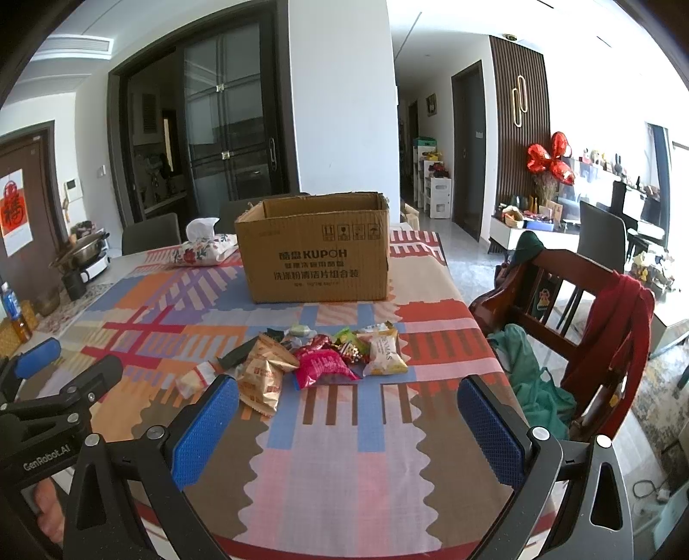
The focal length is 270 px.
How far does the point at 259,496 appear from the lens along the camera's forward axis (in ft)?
0.56

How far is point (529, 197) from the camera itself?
2008 millimetres

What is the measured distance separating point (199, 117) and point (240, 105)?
31.5 cm

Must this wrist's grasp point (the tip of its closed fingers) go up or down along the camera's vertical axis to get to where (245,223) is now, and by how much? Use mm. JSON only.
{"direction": "up", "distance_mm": 143}

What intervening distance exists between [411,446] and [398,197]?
58.97 inches

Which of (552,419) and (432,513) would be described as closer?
(432,513)

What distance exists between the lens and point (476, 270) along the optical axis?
6.850 feet

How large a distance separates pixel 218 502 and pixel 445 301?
407 mm

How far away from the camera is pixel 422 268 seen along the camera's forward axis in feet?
1.69

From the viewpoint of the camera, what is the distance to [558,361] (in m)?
1.07

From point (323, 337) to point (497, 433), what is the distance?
0.27 m

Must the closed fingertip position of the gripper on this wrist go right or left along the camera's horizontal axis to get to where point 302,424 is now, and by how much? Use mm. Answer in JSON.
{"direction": "left", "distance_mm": 47}

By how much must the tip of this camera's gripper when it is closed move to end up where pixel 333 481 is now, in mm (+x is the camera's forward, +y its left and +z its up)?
(57, 14, -121)

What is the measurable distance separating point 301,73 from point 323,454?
5.490ft

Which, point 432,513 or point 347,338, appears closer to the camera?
point 432,513

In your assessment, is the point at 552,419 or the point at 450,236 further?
the point at 450,236

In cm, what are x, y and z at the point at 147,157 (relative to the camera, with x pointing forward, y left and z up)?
(209.2, 232.5, 160.4)

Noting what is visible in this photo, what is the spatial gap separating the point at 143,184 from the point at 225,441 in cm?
317.3

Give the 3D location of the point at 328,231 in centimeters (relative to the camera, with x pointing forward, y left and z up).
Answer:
(36.2, 2.8, 9.0)

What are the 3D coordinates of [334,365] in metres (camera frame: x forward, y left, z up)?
(0.272, 0.014, -0.072)

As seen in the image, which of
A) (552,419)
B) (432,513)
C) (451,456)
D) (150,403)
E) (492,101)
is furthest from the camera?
(492,101)

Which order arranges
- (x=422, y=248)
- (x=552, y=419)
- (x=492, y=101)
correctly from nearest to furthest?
(x=552, y=419), (x=422, y=248), (x=492, y=101)

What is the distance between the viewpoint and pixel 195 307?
0.44m

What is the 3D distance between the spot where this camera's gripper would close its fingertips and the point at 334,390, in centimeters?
16.1

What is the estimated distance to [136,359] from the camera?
1.037 feet

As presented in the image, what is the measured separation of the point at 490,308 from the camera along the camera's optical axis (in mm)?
488

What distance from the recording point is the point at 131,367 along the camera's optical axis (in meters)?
0.30
